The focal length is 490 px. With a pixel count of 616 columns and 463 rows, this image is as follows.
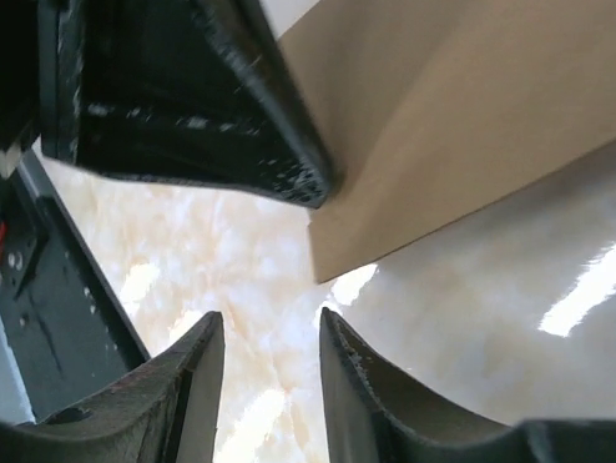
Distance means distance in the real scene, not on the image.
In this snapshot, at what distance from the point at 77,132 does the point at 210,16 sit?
1.88 inches

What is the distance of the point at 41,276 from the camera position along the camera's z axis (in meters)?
0.380

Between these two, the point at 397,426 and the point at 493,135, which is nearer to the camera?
the point at 397,426

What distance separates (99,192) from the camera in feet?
1.119

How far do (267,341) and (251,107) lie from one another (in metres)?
0.122

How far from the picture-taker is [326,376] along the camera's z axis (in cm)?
13.4

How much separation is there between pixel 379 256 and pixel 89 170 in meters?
0.091

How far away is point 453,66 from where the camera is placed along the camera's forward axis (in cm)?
15.2

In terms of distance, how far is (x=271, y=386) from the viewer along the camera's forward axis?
219 mm

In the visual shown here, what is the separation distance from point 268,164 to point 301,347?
0.094 metres

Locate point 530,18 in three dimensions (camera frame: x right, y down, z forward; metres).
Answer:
(0.062, -0.060, 0.142)

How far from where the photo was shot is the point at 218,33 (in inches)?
4.42

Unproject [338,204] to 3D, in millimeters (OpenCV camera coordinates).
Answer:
(10, -9, 169)

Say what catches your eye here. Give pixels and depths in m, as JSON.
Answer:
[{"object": "paper box", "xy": [484, 116], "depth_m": 0.144}]

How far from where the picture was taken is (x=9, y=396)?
1.291ft

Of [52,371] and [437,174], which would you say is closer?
[437,174]

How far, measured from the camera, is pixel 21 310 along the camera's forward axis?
0.388m

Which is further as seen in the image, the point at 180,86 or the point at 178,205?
the point at 178,205
